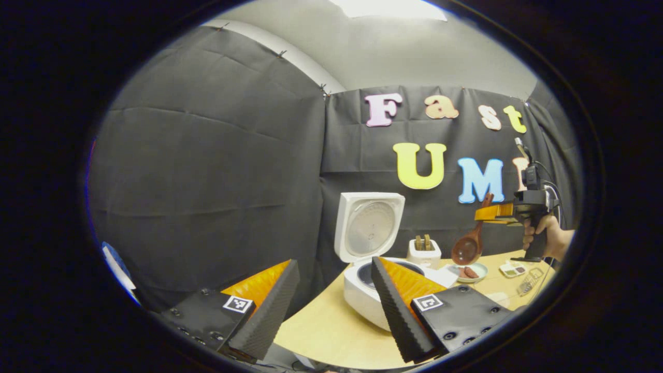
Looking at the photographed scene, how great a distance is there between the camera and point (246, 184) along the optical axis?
0.728 metres

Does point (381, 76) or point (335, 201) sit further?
point (381, 76)

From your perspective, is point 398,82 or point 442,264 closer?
point 442,264

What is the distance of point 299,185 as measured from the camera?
1.074 m

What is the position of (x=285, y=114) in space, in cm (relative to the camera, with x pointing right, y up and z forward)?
(-30.1, 54.0, 93.2)

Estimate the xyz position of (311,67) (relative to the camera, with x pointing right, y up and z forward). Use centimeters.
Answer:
(-35.7, 233.0, 204.4)

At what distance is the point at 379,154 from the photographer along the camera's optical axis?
1116 mm

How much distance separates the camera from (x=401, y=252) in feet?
3.257

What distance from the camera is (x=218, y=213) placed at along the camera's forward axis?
587 millimetres

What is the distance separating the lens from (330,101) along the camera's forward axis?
1.340m

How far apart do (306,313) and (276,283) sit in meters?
0.553

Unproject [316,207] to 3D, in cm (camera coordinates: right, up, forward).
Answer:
(-12.0, -16.1, 122.3)

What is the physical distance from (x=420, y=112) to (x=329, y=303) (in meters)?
1.432

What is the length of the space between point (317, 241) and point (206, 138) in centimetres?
109.9

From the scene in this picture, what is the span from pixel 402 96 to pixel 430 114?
0.296 m

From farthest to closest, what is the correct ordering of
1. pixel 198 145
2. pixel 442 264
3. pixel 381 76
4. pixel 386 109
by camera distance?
pixel 381 76 → pixel 386 109 → pixel 442 264 → pixel 198 145

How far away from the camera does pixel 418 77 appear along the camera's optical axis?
1984 millimetres

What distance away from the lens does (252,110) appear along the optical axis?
70.4cm

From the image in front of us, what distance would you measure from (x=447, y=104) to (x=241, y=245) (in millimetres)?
1723

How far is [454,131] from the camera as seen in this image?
876mm

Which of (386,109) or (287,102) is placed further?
(386,109)

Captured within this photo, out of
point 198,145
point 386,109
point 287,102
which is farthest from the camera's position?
point 386,109

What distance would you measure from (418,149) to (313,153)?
0.756 m
